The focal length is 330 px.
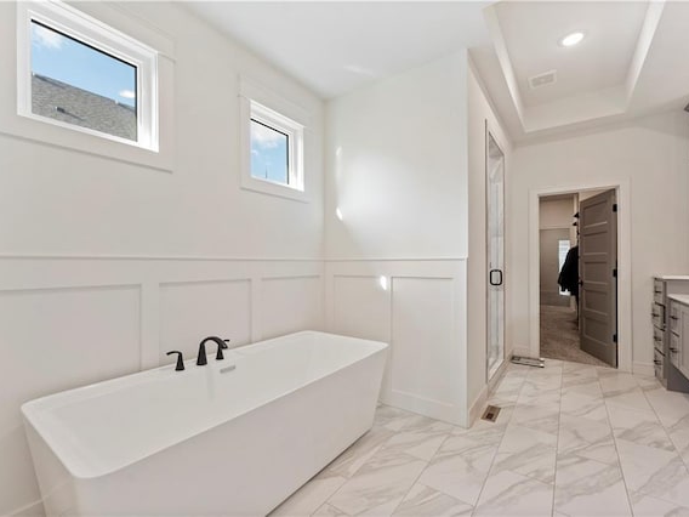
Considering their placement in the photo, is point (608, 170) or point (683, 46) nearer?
point (683, 46)

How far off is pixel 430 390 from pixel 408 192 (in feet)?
5.00

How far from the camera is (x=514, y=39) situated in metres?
2.57

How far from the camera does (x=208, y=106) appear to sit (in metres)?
2.09

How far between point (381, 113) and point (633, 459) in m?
2.86

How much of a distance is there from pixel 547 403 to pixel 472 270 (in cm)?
133

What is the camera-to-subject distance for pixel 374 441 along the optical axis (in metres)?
2.11

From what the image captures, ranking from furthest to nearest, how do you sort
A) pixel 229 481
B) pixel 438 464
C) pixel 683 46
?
pixel 683 46, pixel 438 464, pixel 229 481

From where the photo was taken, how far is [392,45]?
227cm

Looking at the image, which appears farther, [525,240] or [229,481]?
[525,240]

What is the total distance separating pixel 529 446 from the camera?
2.05m

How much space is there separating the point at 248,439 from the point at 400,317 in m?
1.58

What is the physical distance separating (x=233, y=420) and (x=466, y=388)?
1.69m

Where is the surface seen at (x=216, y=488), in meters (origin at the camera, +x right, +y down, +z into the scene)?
(-0.47, 0.84, 1.19)

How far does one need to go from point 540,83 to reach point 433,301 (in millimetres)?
2555

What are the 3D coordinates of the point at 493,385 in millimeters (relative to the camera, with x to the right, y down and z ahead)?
(1372, 1170, 3008)

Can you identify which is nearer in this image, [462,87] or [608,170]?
[462,87]

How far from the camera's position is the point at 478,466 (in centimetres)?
185

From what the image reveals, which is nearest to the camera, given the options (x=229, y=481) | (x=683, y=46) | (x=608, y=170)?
(x=229, y=481)

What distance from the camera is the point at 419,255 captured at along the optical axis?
2.51m

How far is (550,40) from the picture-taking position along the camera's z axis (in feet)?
8.50

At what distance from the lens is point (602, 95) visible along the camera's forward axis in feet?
11.0

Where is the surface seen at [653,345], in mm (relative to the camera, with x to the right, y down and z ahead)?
(3121, 876, 3300)
